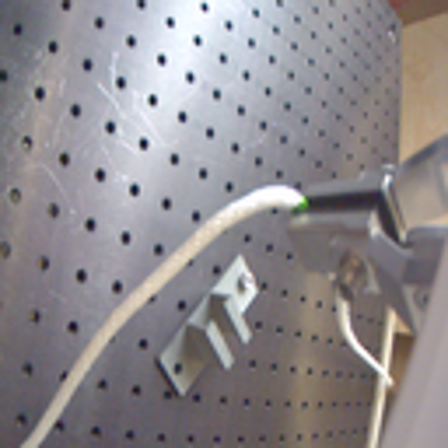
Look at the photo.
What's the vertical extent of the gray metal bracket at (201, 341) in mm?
30 millimeters
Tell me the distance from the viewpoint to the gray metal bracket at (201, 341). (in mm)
248 millimeters
